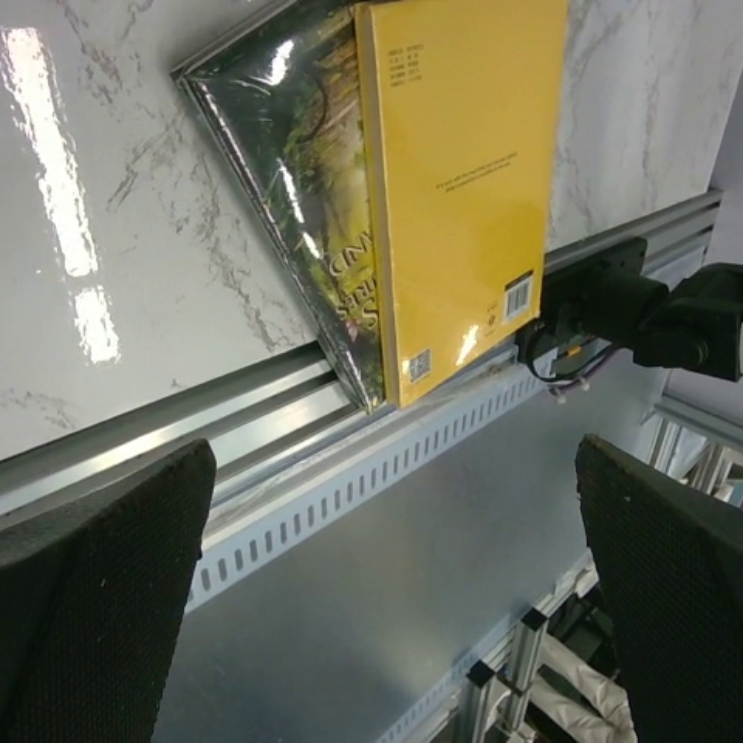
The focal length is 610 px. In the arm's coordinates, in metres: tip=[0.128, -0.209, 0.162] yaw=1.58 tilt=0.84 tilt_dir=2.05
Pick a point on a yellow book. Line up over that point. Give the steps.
Yellow book: at (458, 73)
Going straight down, the gripper lands at: (117, 280)
Offset right in the image ≈ 0.172 m
Offset up in the image ≈ 0.068 m
Image right, in the arm's axes = (cos(yaw), sin(yaw)) = (cos(1.58), sin(1.58)) = (-0.009, 1.000)
Image up, in the arm's axes = (-sin(yaw), cos(yaw)) = (-1.000, -0.009)
Move = offset right * image right + offset up * image up = 0.172 * (-0.009, 1.000) + 0.068 * (-1.000, -0.009) = (-0.070, 0.171) m
Goal = tip + move = (0.128, -0.209) + (-0.070, 0.171) = (0.058, -0.038) m
Distance to move = sqrt((-0.070)^2 + 0.171^2) = 0.185 m
Lined up already (within 0.02 m)? 0.185 >= 0.02, so no
